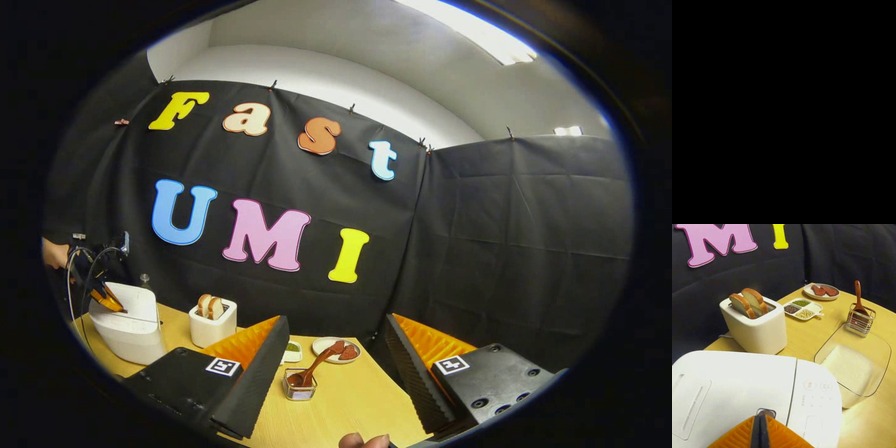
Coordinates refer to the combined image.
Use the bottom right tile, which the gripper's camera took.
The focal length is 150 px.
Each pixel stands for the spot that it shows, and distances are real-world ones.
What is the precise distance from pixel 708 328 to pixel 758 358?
456 mm

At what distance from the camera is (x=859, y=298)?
1.626ft

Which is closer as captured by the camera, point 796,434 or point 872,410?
point 796,434

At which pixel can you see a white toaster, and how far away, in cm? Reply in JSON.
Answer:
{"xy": [756, 327], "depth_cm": 34.7}

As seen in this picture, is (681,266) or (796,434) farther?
(681,266)

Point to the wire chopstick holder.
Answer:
(861, 321)

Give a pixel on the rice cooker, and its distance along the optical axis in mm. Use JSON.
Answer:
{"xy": [734, 394], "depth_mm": 164}

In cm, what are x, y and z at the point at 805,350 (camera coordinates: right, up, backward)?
(7.2, -5.4, -47.1)

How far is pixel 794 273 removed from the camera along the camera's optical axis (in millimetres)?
923

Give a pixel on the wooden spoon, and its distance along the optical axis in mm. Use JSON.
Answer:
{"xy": [858, 296], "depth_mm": 493}

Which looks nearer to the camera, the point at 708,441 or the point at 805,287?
the point at 708,441

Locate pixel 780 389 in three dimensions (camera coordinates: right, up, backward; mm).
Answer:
(-3, -78, -172)

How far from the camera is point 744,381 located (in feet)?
0.588

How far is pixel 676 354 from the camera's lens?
45.7 centimetres

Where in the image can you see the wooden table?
(885, 416)

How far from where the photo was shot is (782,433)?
0.306 ft

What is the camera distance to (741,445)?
7.0 centimetres

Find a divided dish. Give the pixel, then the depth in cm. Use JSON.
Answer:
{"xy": [803, 309], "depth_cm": 64.6}

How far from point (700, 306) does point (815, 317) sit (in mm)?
478

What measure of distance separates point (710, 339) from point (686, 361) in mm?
428

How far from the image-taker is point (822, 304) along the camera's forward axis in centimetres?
69.2

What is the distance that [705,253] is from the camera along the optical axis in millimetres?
398

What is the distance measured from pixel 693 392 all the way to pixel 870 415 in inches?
16.36
